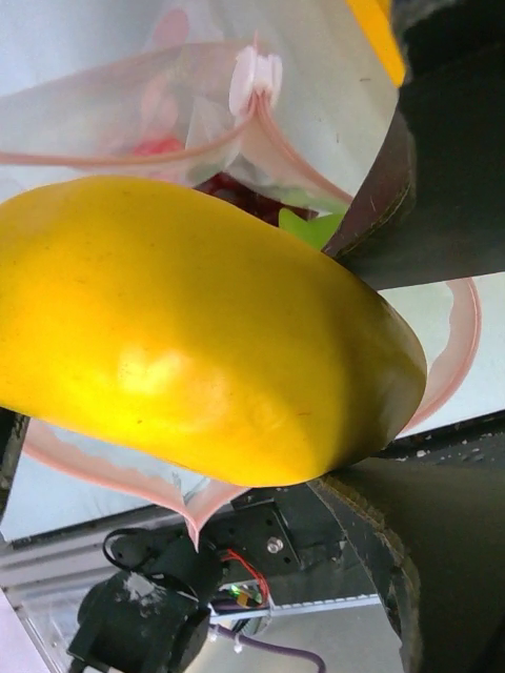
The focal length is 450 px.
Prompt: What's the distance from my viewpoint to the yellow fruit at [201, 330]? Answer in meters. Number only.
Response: 0.079

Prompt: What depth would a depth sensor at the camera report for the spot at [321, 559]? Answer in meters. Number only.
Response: 0.385

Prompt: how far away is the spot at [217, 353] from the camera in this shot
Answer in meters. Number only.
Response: 0.080

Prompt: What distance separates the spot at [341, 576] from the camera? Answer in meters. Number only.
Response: 0.382

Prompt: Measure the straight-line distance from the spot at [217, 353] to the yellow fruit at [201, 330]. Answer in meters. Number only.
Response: 0.005

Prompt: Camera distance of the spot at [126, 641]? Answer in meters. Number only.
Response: 0.297

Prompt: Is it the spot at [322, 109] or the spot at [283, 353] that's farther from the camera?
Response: spot at [322, 109]

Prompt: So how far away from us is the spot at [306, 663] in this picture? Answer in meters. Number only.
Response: 0.421

